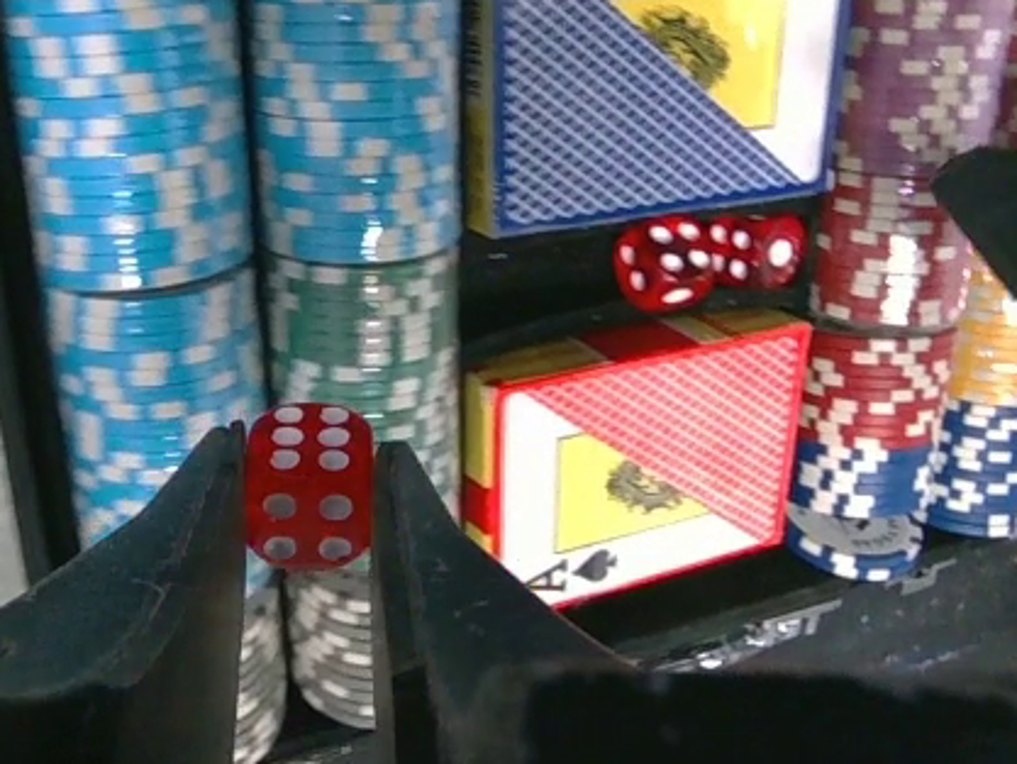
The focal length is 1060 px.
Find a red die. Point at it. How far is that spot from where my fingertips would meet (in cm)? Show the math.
Where the fingertips would meet: at (317, 455), depth ≈ 14.9 cm
Red die: at (308, 440), depth ≈ 14.2 cm
Forward = object depth - fingertip depth = 14.2 - 14.9 = -0.7 cm
Right of the fingertips ≈ -0.1 cm
Down from the fingertips ≈ -0.3 cm
Total distance = √(forward² + right² + down²) = √((-0.7)² + (-0.1)² + (-0.3)²) = 0.8 cm
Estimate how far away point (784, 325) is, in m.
0.262
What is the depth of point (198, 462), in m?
0.128
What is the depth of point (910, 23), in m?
0.236
